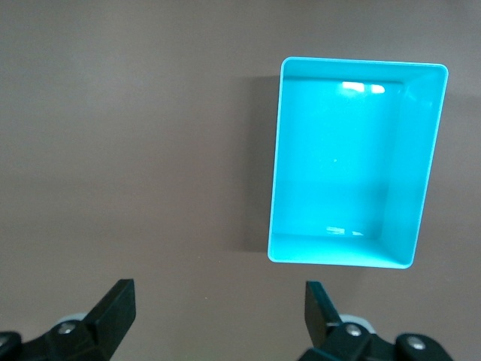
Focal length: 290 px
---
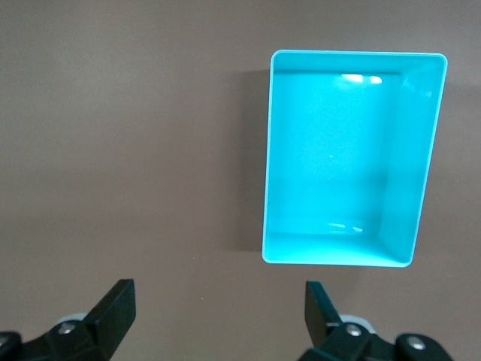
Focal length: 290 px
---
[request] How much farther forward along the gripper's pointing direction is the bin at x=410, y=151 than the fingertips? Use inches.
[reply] 12.0 in
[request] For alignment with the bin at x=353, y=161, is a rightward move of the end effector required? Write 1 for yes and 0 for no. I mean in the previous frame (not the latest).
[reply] 1
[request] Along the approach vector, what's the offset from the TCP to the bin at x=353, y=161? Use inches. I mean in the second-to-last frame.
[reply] 15.2 in
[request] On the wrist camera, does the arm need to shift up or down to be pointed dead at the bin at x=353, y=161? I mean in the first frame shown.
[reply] up
